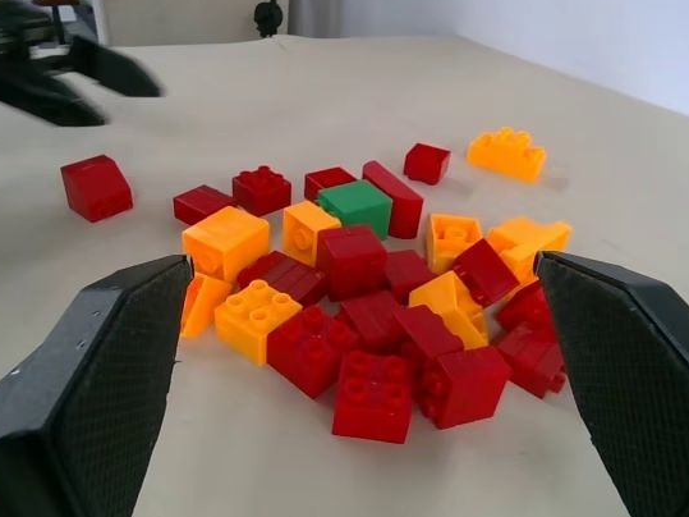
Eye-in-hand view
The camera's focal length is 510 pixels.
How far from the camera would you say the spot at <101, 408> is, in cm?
~6.5 cm.

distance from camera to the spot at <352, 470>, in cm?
~20.1 cm.

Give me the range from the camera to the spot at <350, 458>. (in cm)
~20.5 cm.

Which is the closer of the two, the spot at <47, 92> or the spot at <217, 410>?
The spot at <217, 410>.

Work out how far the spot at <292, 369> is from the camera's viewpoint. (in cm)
~23.0 cm.

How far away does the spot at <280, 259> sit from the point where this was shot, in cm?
~28.3 cm.

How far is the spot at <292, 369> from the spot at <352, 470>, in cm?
~5.1 cm.

